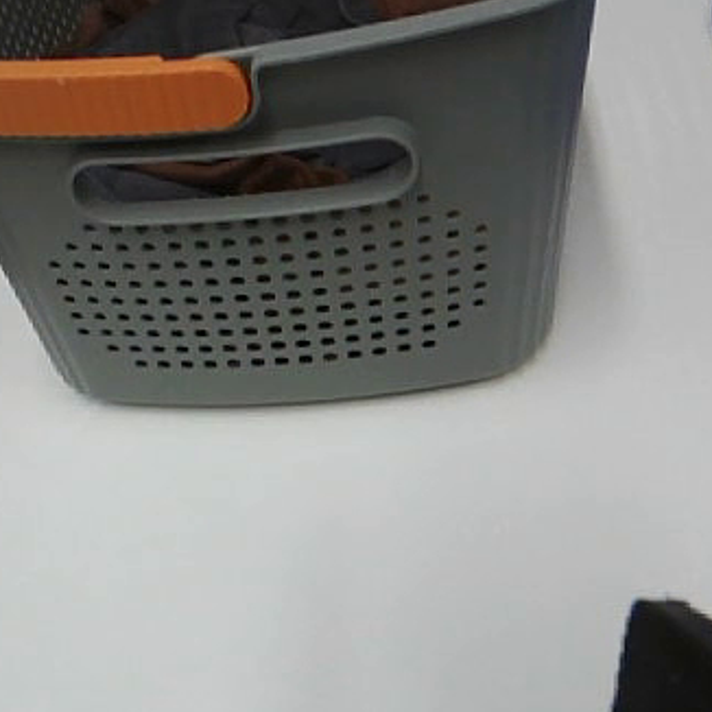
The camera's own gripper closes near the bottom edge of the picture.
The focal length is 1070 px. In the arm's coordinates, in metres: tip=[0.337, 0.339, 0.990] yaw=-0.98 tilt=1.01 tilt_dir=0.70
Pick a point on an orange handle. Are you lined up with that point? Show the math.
Orange handle: pixel (51, 88)
Going straight down, the gripper lands: below the picture
Offset right in the picture ≈ -0.072 m
Offset up in the picture ≈ 0.227 m
Picture right, in the arm's axes = (cos(yaw), sin(yaw)) = (cos(-0.98), sin(-0.98)) = (0.557, -0.830)
Picture up, in the arm's axes = (-sin(yaw), cos(yaw)) = (0.830, 0.557)
Move = offset right × picture right + offset up × picture up = -0.072 × (0.557, -0.830) + 0.227 × (0.830, 0.557) = (0.148, 0.186) m
Target = tip + move = (0.337, 0.339) + (0.148, 0.186) = (0.485, 0.525) m
Distance to move = √(0.148² + 0.186²) = 0.238 m
Lined up (within 0.02 m)? 0.238 ≥ 0.02, so no
